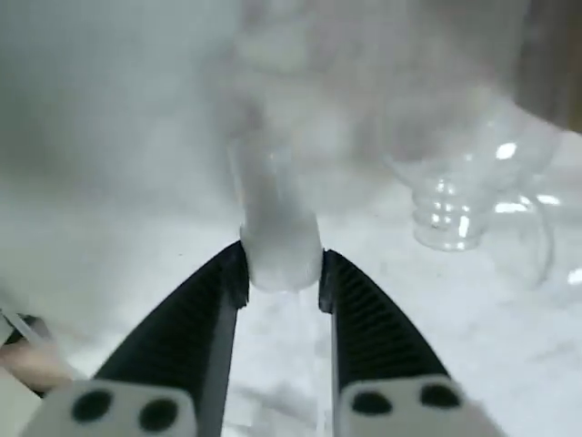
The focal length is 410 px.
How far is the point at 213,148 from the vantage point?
0.413 feet

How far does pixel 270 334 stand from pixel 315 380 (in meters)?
0.031

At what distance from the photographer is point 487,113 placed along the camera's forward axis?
0.127m

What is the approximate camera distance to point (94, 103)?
118 millimetres

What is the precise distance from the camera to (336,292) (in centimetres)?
11.8

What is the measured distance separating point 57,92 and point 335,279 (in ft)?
0.316

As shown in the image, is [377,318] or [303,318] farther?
[303,318]

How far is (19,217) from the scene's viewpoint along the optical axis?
0.434 ft

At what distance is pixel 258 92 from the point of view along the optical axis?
121 millimetres

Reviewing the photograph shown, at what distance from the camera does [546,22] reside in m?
0.116

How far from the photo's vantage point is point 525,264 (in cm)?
14.8

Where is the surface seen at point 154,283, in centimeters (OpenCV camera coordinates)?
(-5.1, 2.3, 14.5)

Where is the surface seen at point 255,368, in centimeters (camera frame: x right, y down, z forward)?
(-1.8, 6.0, 16.5)

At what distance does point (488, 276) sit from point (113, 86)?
0.454 feet

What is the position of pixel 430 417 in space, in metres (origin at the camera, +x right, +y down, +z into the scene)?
(0.023, 0.034, 0.071)

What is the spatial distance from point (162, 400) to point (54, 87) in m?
0.093

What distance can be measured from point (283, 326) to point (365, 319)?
0.061 m

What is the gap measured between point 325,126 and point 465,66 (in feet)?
0.145

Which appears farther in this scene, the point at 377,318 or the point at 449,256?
the point at 449,256

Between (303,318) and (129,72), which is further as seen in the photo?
(303,318)

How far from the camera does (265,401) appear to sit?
0.175 meters
